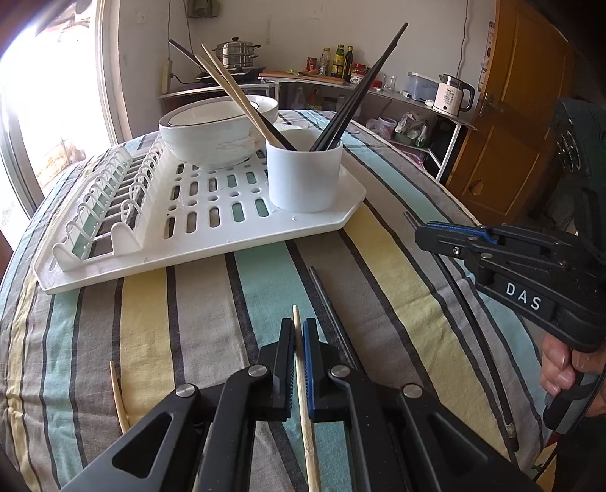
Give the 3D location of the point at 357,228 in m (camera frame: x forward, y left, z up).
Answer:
(0.219, -0.056, 0.036)

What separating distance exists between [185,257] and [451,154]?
1.471 metres

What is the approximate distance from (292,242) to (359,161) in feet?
0.674

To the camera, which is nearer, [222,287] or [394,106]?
[222,287]

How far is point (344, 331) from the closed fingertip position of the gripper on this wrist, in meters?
0.037

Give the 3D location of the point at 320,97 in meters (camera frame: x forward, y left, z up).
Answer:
(1.203, -0.133, 1.077)

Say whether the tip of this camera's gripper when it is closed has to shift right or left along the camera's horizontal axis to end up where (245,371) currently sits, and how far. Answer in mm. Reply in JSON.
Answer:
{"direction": "left", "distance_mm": 20}

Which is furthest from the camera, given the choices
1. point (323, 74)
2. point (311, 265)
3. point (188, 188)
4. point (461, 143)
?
point (323, 74)

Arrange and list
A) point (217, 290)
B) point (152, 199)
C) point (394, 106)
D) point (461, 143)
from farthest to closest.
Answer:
1. point (394, 106)
2. point (461, 143)
3. point (152, 199)
4. point (217, 290)

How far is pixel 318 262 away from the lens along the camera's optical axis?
0.188 metres

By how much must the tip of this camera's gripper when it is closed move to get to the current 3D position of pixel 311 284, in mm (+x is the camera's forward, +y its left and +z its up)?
(43, -8, 20)

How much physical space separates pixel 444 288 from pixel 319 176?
5.85 inches

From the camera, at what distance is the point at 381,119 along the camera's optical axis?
1.225m

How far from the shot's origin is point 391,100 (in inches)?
46.77

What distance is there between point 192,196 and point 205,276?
10.9 cm

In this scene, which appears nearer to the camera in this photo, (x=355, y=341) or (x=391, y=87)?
(x=355, y=341)

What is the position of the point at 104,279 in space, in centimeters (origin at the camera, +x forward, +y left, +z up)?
(14.6, 16.6, -1.2)

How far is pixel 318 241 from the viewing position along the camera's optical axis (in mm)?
203

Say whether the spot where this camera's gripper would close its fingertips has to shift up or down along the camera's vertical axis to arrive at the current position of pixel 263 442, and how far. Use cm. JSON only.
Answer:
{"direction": "down", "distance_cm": 6.6}

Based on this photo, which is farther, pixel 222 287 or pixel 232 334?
pixel 222 287

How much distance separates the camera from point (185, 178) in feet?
0.823

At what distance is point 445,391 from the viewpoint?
124 mm

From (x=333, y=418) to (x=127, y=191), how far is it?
32.5 centimetres

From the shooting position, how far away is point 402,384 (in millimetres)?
129

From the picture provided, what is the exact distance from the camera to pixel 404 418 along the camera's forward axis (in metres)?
0.061

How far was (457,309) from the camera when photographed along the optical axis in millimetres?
168

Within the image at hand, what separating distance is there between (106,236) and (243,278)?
16.7 centimetres
